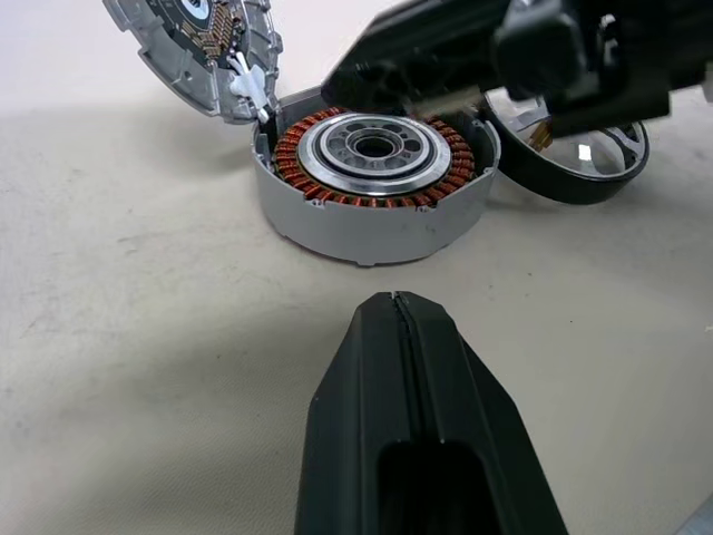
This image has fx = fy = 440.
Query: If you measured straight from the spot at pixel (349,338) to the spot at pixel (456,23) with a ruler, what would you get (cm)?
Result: 8.4
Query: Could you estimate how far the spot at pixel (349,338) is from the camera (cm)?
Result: 8.5
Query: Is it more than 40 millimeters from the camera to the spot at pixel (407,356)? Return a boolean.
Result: True
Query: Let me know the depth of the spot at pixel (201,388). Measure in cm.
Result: 12.2
